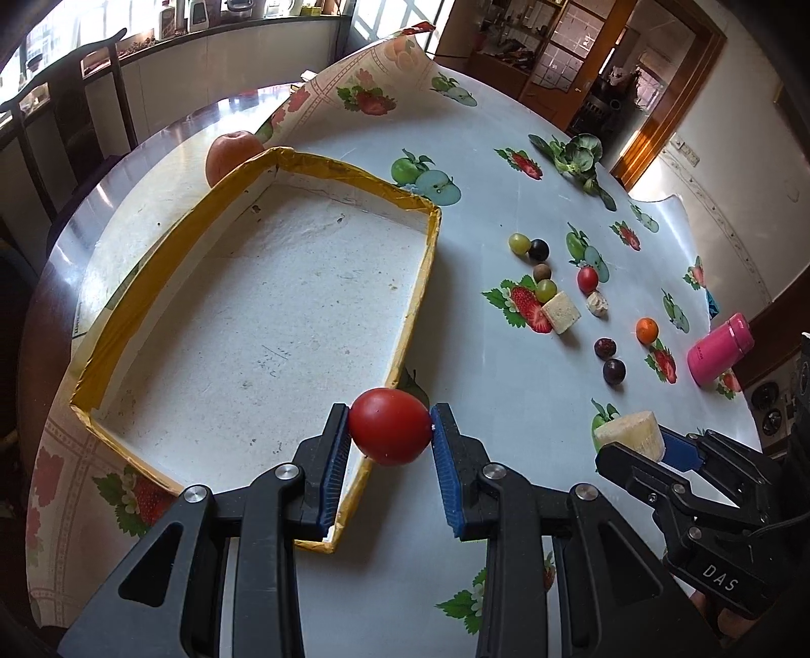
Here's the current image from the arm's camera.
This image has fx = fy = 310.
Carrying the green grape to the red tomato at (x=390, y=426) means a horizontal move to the left in the frame.
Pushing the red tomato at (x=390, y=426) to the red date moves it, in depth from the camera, farther
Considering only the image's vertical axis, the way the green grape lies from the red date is up.
